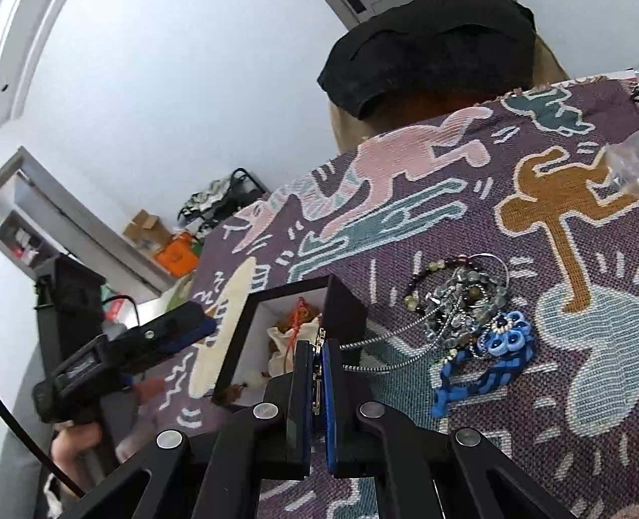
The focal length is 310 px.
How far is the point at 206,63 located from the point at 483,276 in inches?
70.48

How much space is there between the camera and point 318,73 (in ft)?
4.669

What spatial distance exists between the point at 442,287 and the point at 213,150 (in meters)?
1.927

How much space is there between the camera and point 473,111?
34.2 cm

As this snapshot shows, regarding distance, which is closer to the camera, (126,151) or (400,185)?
(400,185)

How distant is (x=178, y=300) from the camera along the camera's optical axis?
2.471m

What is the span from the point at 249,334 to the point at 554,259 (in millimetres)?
276

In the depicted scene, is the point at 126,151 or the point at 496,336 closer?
the point at 496,336

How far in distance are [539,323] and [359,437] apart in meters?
0.177

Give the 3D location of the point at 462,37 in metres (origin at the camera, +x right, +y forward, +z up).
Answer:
(0.268, 0.424, 0.419)

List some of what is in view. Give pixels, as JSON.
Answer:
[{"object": "silver chain", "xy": [400, 365]}]

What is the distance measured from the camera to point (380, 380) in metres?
0.226

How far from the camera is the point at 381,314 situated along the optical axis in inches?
10.51

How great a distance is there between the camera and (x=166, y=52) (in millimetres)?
1329

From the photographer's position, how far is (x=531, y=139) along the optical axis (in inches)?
10.85

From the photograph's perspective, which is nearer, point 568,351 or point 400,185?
point 568,351

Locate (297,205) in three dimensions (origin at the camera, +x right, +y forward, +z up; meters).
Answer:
(-0.034, 0.489, 0.086)

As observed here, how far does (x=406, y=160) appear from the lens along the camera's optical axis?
1.277 feet
